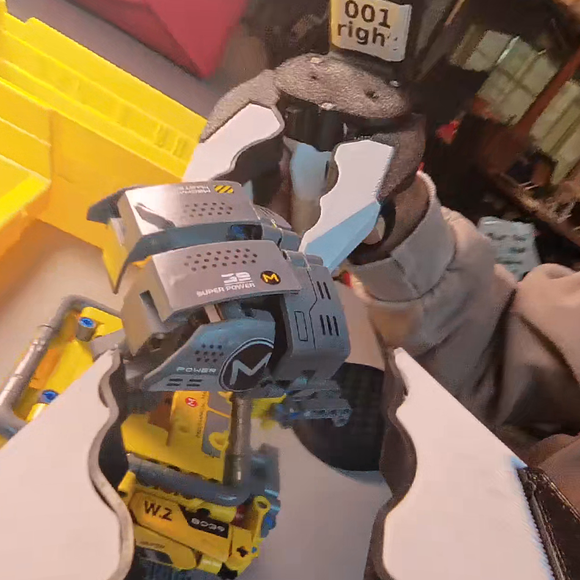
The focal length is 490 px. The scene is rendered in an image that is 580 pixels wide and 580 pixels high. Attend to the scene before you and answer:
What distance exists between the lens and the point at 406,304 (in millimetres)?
391

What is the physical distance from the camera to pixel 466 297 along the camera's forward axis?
16.18 inches

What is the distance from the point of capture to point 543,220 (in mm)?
4054

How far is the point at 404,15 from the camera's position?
0.264 m

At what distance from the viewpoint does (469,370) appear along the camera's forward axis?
0.449m

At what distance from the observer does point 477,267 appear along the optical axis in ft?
1.349

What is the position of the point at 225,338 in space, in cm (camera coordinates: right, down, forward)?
(-1.7, 1.5, 13.1)

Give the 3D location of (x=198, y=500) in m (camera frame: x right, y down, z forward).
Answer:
(-0.030, 0.071, 0.151)

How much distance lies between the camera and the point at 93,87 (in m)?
0.598

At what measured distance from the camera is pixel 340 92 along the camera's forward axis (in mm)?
272

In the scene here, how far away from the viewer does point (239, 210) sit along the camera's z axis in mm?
158
